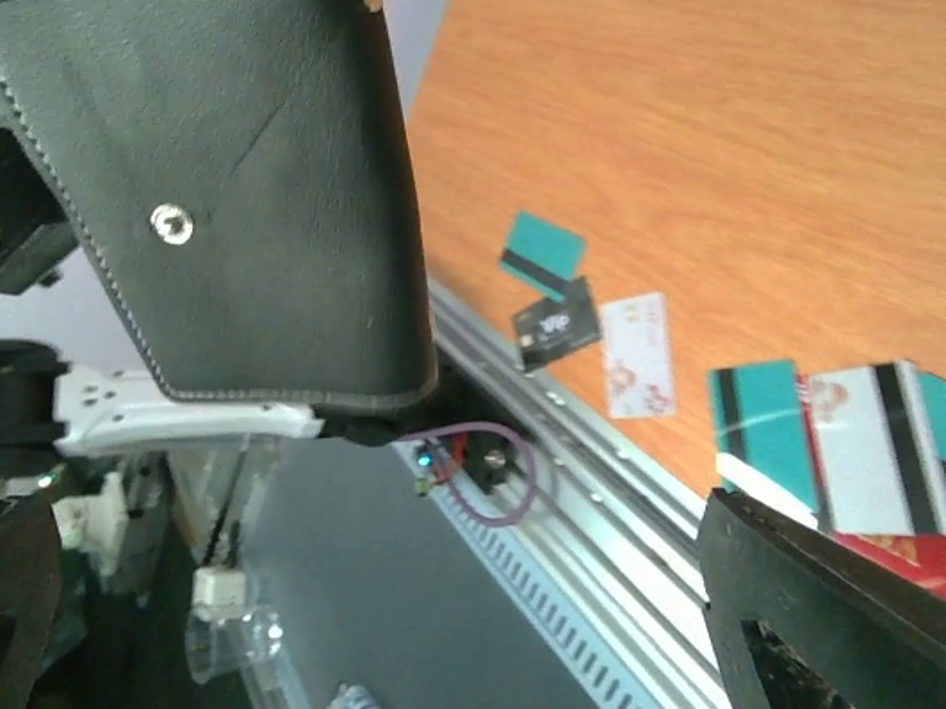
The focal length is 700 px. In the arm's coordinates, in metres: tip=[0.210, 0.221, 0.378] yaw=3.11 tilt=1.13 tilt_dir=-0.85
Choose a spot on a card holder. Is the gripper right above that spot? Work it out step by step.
Card holder: at (193, 75)
Where the gripper would land: right of the picture
Gap right in the picture ≈ -0.025 m
Gap up in the picture ≈ 0.075 m
Picture right, in the arm's axes = (cos(yaw), sin(yaw)) = (cos(3.11), sin(3.11)) = (-1.000, 0.032)
Picture up, in the arm's axes = (-sin(yaw), cos(yaw)) = (-0.032, -1.000)
Move = gap right × picture right + gap up × picture up = -0.025 × (-1.000, 0.032) + 0.075 × (-0.032, -1.000) = (0.023, -0.076) m
New position = tip + move = (0.210, 0.221) + (0.023, -0.076) = (0.233, 0.145) m
Length of the move = √(0.023² + (-0.076)²) = 0.079 m
Lined up (within 0.02 m)? 0.079 ≥ 0.02, so no
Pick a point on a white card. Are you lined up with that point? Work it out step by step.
White card: at (636, 341)
Where the gripper would land: right of the picture
Gap right in the picture ≈ -0.216 m
Gap up in the picture ≈ 0.103 m
Picture right, in the arm's axes = (cos(yaw), sin(yaw)) = (cos(3.11), sin(3.11)) = (-1.000, 0.032)
Picture up, in the arm's axes = (-sin(yaw), cos(yaw)) = (-0.032, -1.000)
Move = gap right × picture right + gap up × picture up = -0.216 × (-1.000, 0.032) + 0.103 × (-0.032, -1.000) = (0.213, -0.110) m
New position = tip + move = (0.210, 0.221) + (0.213, -0.110) = (0.423, 0.111) m
Length of the move = √(0.213² + (-0.110)²) = 0.240 m
Lined up (within 0.02 m)? 0.240 ≥ 0.02, so no
